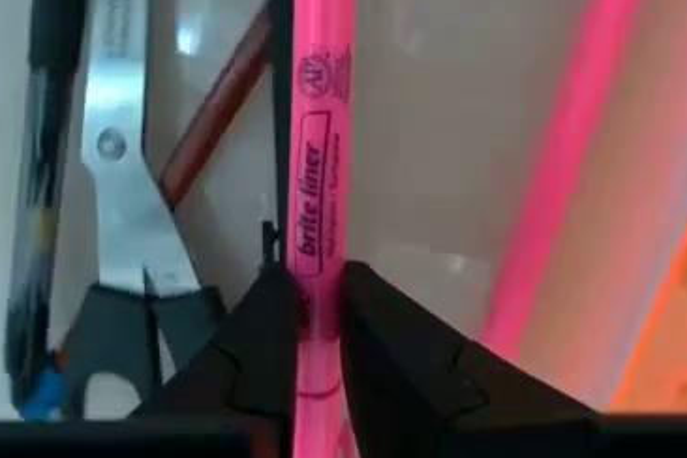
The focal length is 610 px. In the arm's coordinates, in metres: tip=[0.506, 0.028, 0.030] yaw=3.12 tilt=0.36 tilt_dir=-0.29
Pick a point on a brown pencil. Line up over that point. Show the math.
Brown pencil: pixel (222, 115)
Going straight down, the gripper lands at: (342, 236)
Error right in the image ≈ -0.023 m
Error up in the image ≈ 0.028 m
Image right, in the arm's axes = (cos(yaw), sin(yaw)) = (cos(3.12), sin(3.12)) = (-1.000, 0.022)
Image up, in the arm's axes = (-sin(yaw), cos(yaw)) = (-0.022, -1.000)
Move = error right × image right + error up × image up = -0.023 × (-1.000, 0.022) + 0.028 × (-0.022, -1.000) = (0.022, -0.029) m
Target = tip + move = (0.506, 0.028) + (0.022, -0.029) = (0.528, -0.001) m
Distance to move = √(0.022² + (-0.029)²) = 0.036 m
Lined up already (within 0.02 m)? 0.036 ≥ 0.02, so no
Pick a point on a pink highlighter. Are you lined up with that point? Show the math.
Pink highlighter: pixel (320, 152)
Going straight down, the gripper lands at: (342, 236)
Error right in the image ≈ 0.004 m
Error up in the image ≈ 0.026 m
Image right, in the arm's axes = (cos(yaw), sin(yaw)) = (cos(3.12), sin(3.12)) = (-1.000, 0.022)
Image up, in the arm's axes = (-sin(yaw), cos(yaw)) = (-0.022, -1.000)
Move = error right × image right + error up × image up = 0.004 × (-1.000, 0.022) + 0.026 × (-0.022, -1.000) = (-0.005, -0.026) m
Target = tip + move = (0.506, 0.028) + (-0.005, -0.026) = (0.501, 0.002) m
Distance to move = √((-0.005)² + (-0.026)²) = 0.026 m
Lined up (within 0.02 m)? 0.026 ≥ 0.02, so no
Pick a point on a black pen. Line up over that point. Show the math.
Black pen: pixel (47, 61)
Going straight down, the gripper lands at: (342, 236)
Error right in the image ≈ -0.061 m
Error up in the image ≈ 0.038 m
Image right, in the arm's axes = (cos(yaw), sin(yaw)) = (cos(3.12), sin(3.12)) = (-1.000, 0.022)
Image up, in the arm's axes = (-sin(yaw), cos(yaw)) = (-0.022, -1.000)
Move = error right × image right + error up × image up = -0.061 × (-1.000, 0.022) + 0.038 × (-0.022, -1.000) = (0.060, -0.039) m
Target = tip + move = (0.506, 0.028) + (0.060, -0.039) = (0.566, -0.011) m
Distance to move = √(0.060² + (-0.039)²) = 0.072 m
Lined up already (within 0.02 m)? 0.072 ≥ 0.02, so no
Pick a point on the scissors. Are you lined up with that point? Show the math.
Scissors: pixel (119, 152)
Going straight down, the gripper lands at: (342, 236)
Error right in the image ≈ -0.045 m
Error up in the image ≈ 0.018 m
Image right, in the arm's axes = (cos(yaw), sin(yaw)) = (cos(3.12), sin(3.12)) = (-1.000, 0.022)
Image up, in the arm's axes = (-sin(yaw), cos(yaw)) = (-0.022, -1.000)
Move = error right × image right + error up × image up = -0.045 × (-1.000, 0.022) + 0.018 × (-0.022, -1.000) = (0.045, -0.019) m
Target = tip + move = (0.506, 0.028) + (0.045, -0.019) = (0.551, 0.009) m
Distance to move = √(0.045² + (-0.019)²) = 0.049 m
Lined up (within 0.02 m)? 0.049 ≥ 0.02, so no
